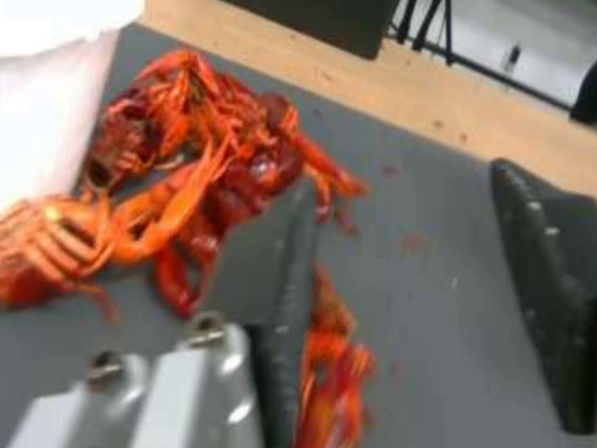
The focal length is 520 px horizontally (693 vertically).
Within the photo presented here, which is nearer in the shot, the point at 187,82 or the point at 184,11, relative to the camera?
the point at 187,82

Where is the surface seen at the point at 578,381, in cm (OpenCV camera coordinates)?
(4.9, 2.1, 8.8)

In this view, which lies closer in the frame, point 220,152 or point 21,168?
point 21,168

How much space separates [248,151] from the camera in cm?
33.1

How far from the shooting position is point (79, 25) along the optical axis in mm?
212

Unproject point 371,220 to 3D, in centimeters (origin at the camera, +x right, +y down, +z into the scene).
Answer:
(5.4, -0.2, 37.4)

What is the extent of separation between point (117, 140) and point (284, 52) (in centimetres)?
28.4

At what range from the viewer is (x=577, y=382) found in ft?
0.29

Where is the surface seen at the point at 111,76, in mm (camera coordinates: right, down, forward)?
(-137, -83, 401)

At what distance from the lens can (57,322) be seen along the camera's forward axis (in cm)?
23.9

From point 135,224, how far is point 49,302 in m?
0.04

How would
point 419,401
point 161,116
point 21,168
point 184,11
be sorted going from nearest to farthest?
point 21,168 < point 419,401 < point 161,116 < point 184,11

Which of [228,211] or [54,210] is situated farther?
[228,211]

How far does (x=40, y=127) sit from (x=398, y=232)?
0.24m

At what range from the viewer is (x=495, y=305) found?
35.0 centimetres

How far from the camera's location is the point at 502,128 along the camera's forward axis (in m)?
0.62

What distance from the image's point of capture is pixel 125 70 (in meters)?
0.41

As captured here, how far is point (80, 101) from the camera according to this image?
239 mm

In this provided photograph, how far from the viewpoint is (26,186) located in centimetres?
23.5

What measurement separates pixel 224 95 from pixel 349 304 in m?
0.15

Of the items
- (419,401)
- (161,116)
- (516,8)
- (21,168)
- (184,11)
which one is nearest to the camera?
(21,168)

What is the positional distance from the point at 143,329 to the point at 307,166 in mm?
149
